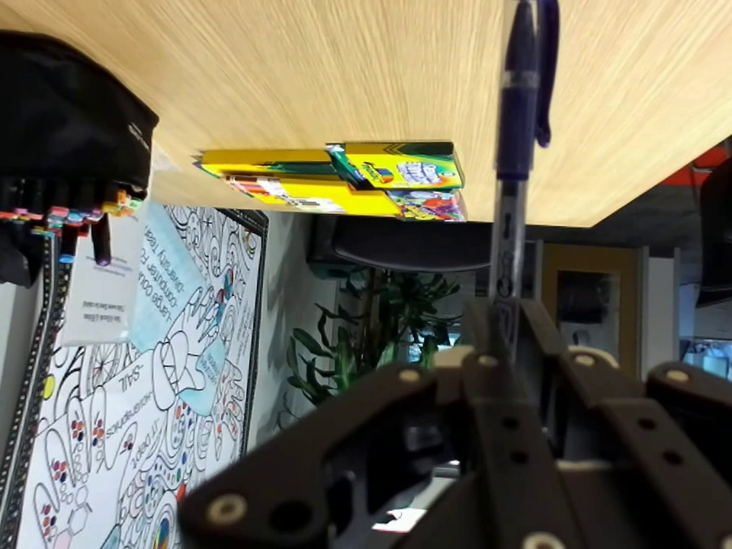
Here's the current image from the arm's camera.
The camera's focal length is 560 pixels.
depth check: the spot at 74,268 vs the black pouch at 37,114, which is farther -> The spot at 74,268.
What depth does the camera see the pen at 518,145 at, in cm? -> 14.3 centimetres.
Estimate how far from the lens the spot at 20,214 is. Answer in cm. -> 56.6 centimetres.
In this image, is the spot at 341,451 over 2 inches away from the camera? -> Yep.
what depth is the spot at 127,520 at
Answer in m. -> 1.234 metres.
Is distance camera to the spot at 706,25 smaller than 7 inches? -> Nope.
